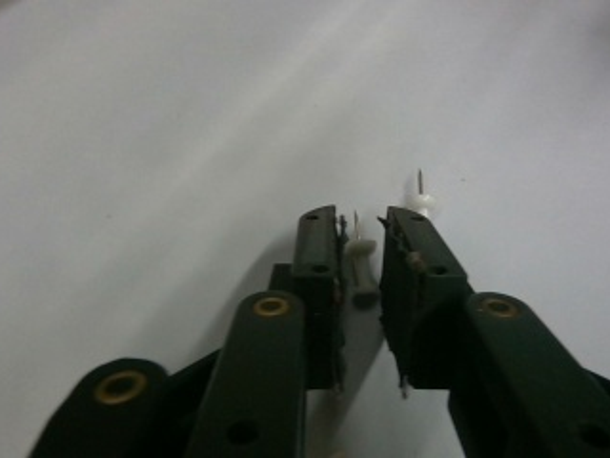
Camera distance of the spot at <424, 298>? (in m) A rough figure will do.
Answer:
Roughly 0.07 m.
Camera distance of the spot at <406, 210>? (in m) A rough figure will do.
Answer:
Roughly 0.09 m.
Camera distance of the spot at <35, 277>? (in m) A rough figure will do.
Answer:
Roughly 0.11 m.
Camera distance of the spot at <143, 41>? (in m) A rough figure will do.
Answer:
Roughly 0.14 m.
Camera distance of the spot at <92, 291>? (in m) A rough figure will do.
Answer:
Roughly 0.11 m.
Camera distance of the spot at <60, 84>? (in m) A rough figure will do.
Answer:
Roughly 0.13 m.
